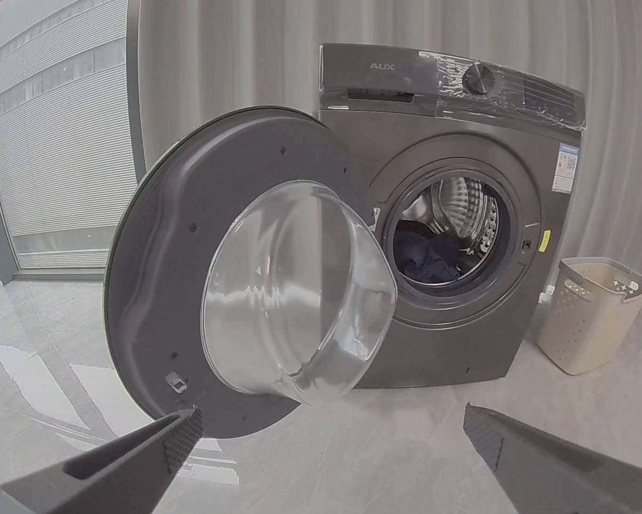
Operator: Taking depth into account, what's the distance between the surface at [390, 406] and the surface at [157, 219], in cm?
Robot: 73.5
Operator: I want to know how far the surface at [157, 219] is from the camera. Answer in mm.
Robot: 208
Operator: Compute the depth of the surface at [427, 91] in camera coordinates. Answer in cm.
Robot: 43.6
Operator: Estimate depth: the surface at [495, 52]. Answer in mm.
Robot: 823
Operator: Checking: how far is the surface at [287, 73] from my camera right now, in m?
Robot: 0.901
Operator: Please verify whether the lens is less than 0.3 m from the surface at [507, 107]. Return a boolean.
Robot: False
